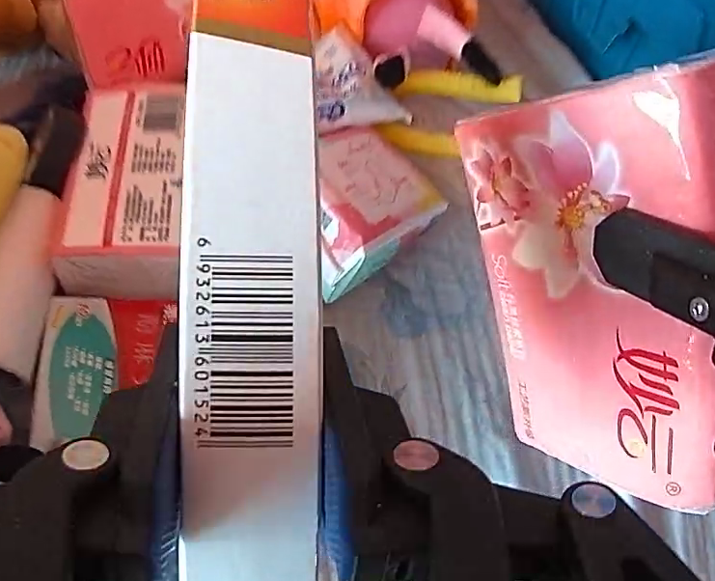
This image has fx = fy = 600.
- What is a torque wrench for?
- It tightens a bolt or nut to a set torque.
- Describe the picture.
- A black gripper holds a narrow white box with a barcode over a cluttered surface with pink packages, other boxes and colorful items.
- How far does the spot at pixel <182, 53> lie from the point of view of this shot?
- 32.0 cm
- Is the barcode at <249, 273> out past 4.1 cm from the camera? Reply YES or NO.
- YES
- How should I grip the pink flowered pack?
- Gently, without crushing it
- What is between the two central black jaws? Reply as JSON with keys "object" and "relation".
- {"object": "white box", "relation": "between the black jaws"}
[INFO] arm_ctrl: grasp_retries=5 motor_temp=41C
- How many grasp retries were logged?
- The log shows 5 grasp retries.
